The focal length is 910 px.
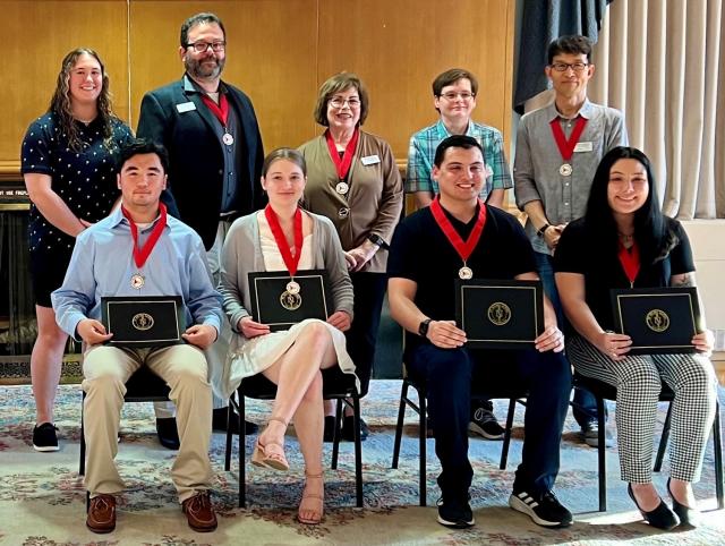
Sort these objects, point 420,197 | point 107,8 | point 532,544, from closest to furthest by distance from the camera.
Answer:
1. point 532,544
2. point 420,197
3. point 107,8

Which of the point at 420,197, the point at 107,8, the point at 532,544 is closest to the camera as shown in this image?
the point at 532,544

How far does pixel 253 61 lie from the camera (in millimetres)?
4895

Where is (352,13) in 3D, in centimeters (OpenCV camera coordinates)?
(-5, -139, 488)

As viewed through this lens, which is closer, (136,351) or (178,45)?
(136,351)

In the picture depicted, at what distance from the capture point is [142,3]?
15.7ft

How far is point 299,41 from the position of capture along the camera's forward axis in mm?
4887

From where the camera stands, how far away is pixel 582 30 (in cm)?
512

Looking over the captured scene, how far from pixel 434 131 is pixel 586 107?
636 millimetres

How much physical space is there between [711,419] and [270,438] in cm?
141

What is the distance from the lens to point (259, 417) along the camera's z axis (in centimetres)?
425

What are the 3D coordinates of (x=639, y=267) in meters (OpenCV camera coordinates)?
(0.95, -0.02, 3.13)

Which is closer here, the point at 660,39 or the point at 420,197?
the point at 420,197

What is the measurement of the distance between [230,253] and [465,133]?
3.96 ft

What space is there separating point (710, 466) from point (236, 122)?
232 cm

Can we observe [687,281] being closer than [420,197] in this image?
Yes

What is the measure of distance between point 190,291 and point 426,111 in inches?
85.8

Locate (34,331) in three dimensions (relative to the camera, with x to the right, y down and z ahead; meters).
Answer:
(-1.80, 0.32, 5.02)

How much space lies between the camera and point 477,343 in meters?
2.92

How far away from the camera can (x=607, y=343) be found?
2.98 m

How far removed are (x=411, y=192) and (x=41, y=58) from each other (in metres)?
2.24

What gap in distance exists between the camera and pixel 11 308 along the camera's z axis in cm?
499

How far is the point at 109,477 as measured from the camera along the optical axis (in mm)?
2801
